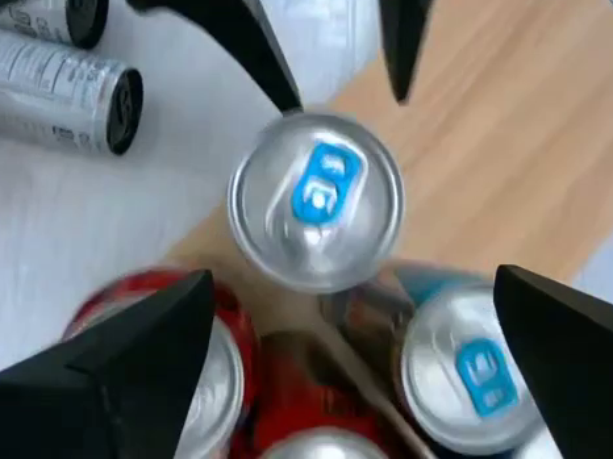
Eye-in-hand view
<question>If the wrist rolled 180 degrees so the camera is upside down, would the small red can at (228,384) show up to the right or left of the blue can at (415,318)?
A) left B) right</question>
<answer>B</answer>
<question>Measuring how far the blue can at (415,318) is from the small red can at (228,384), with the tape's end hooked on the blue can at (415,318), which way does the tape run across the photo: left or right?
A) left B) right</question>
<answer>A</answer>
